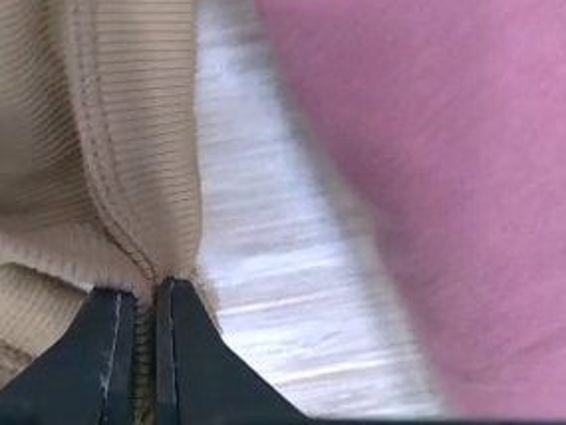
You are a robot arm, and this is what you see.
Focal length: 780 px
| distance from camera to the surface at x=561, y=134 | 0.11 m |
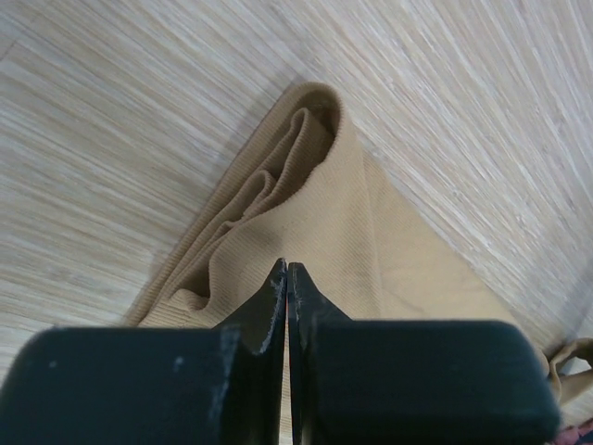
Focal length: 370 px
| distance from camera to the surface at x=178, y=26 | 0.14 m |
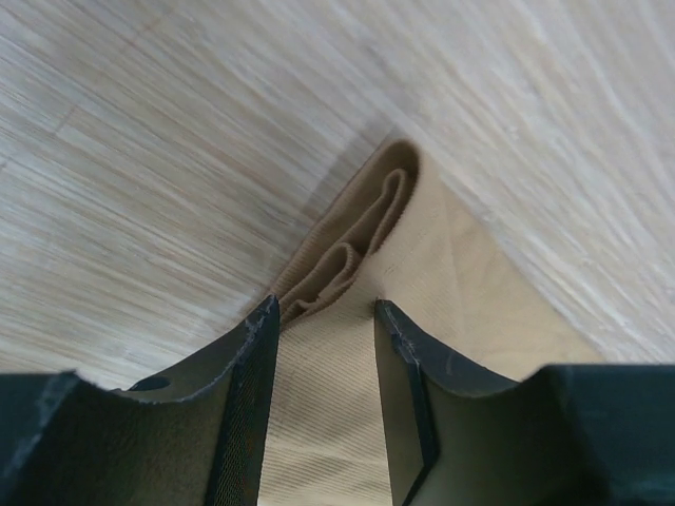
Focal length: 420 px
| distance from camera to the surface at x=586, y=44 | 0.18 m |
